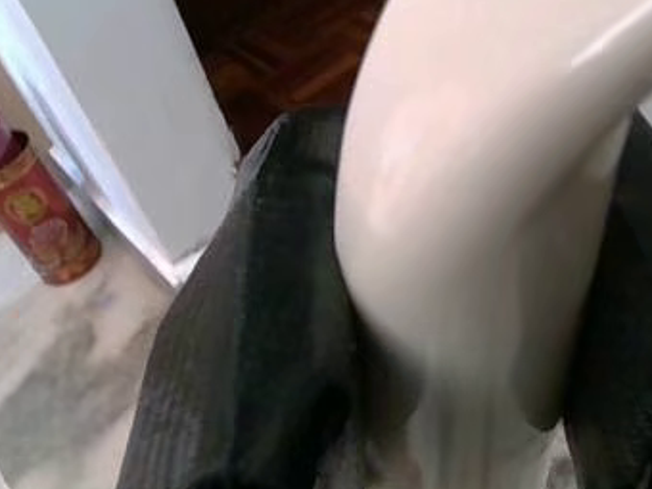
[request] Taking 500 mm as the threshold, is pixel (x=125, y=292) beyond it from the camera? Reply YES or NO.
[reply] YES.
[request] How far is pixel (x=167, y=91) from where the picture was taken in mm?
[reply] Maybe 894 mm.
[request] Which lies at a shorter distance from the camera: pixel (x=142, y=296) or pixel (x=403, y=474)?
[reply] Pixel (x=403, y=474) is closer to the camera.
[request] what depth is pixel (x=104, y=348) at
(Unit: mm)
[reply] Estimated at 1104 mm.
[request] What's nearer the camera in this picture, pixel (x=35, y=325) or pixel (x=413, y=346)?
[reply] That's pixel (x=413, y=346).
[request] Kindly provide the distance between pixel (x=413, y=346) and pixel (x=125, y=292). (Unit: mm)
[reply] About 1145 mm.
